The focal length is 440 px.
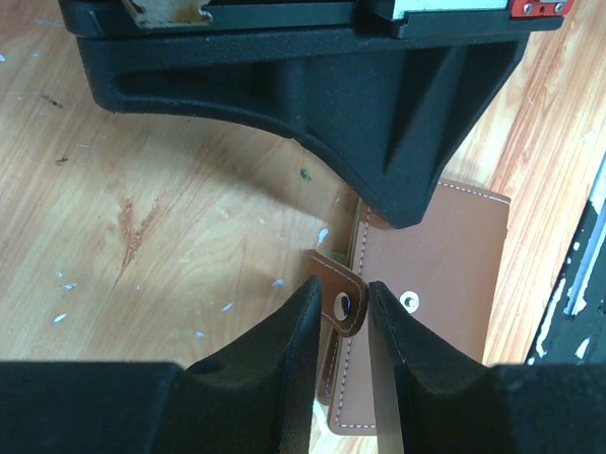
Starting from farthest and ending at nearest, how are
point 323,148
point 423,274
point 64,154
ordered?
point 423,274, point 64,154, point 323,148

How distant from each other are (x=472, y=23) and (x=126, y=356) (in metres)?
0.149

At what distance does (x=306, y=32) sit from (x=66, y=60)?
0.104 m

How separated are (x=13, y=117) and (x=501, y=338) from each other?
226mm

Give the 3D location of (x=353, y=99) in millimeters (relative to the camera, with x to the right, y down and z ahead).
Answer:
(13, -32, 111)

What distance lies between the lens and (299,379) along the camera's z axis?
87mm

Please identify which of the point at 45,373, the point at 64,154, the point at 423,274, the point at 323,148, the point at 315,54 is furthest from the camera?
the point at 423,274

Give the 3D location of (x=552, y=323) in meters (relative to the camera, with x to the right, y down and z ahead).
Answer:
(0.139, 0.054, 0.230)

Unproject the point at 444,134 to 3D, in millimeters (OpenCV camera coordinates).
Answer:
(44, -29, 133)

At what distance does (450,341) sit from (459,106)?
4.10 inches

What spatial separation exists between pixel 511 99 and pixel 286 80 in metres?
0.161

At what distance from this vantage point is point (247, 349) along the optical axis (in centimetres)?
8.6

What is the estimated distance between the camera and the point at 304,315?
0.350 feet

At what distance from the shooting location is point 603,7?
22.5 cm

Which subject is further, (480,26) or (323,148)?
(323,148)

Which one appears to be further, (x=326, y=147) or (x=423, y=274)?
(x=423, y=274)

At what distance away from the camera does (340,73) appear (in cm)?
10.4

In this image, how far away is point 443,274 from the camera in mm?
179

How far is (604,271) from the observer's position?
9.51 inches

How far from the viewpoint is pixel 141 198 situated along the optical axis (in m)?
0.157

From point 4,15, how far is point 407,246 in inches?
6.02

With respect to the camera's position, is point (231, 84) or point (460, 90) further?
point (460, 90)

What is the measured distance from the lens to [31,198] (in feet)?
0.482
